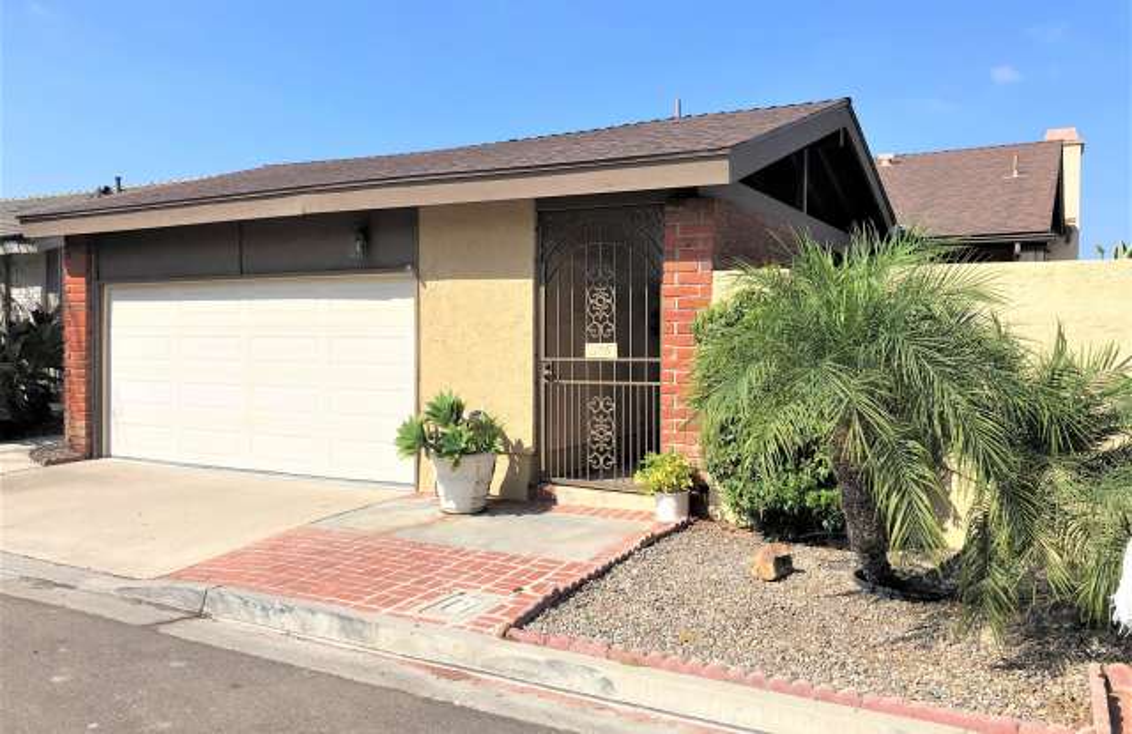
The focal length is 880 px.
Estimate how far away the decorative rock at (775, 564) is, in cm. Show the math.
Edge pixels: (752, 563), (793, 563)
Actual span ~ 28.5 cm
Span in the image = 793 - 752 = 41 px
Depth = focal length * actual span / span in the image = 880 * 28.5 / 41 = 611.7 cm
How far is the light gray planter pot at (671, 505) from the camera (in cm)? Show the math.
Edge pixels: (654, 507), (689, 507)
Actual span ~ 29.7 cm
Span in the image = 689 - 654 = 35 px
Depth = focal length * actual span / span in the image = 880 * 29.7 / 35 = 746.7 cm
